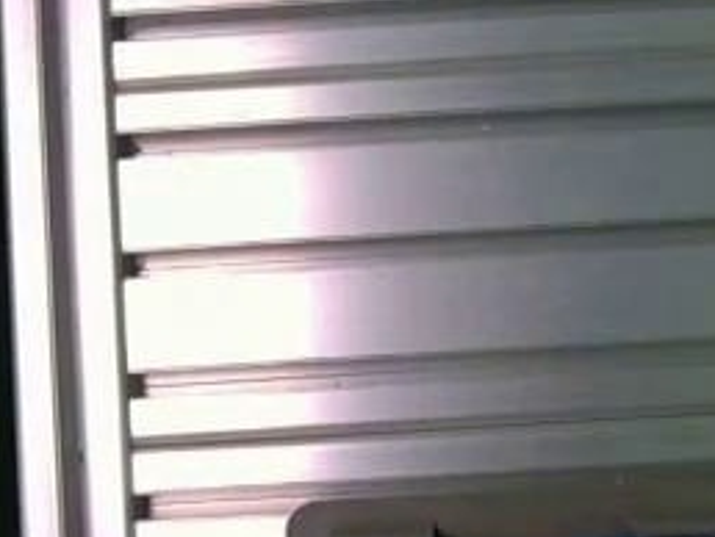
Question: What depth does the camera see the point at (x=245, y=460) at in centimetres?
Answer: 35.7 cm

Question: How much distance lies between the point at (x=325, y=496) and the point at (x=245, y=460), point to point in centimetres?
Answer: 2.9 cm

Question: So how far away from us is the point at (x=397, y=67) in this picture in centimetres?
Answer: 37.1 cm

Question: The point at (x=256, y=513) is how far from the camera in centimetres?
Answer: 35.5 cm

Question: What is the distance between the camera and the point at (x=325, y=496) in centimetres?
Answer: 35.4 cm

Question: What's the distance to the point at (x=248, y=67) from the camera position in centimetres?
Answer: 37.5 cm

